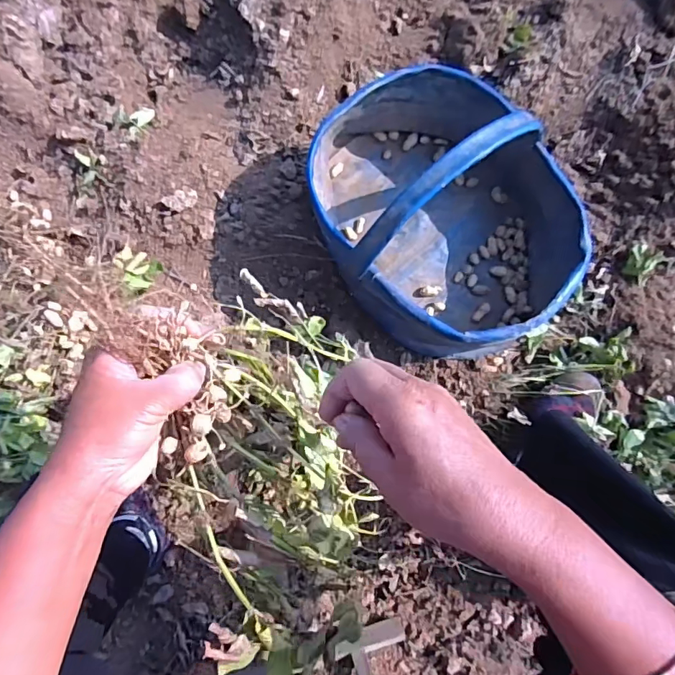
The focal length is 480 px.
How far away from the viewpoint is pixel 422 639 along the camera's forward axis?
693 mm

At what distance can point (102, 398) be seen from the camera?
277 mm

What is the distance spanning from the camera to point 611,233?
2.530ft

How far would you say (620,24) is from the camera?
822 millimetres

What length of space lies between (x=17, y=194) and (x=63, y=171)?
76 millimetres

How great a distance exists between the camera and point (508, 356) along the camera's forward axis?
757mm

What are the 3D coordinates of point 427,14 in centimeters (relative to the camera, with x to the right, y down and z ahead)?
(14.0, -50.7, 83.6)

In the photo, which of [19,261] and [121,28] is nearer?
[19,261]

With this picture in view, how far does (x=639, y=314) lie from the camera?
743 millimetres

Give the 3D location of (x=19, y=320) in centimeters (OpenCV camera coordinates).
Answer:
(-42.3, -1.8, 61.8)

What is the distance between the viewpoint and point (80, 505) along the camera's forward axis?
0.265 meters

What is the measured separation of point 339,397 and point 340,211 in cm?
50.3

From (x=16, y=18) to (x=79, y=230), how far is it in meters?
0.324

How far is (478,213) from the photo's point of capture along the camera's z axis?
74.5 centimetres

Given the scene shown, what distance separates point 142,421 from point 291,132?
1.956ft

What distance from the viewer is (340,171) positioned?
0.743 metres

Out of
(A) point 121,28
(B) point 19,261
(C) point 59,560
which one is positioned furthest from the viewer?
(A) point 121,28

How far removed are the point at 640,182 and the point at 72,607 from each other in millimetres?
900

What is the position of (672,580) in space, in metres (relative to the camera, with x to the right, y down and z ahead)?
(0.245, 0.181, 0.351)

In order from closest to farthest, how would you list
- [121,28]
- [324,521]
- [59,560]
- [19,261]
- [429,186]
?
[59,560] < [324,521] < [429,186] < [19,261] < [121,28]

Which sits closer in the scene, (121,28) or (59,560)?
(59,560)

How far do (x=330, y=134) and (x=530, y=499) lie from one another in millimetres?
620

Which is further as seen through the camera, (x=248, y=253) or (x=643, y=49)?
(x=643, y=49)
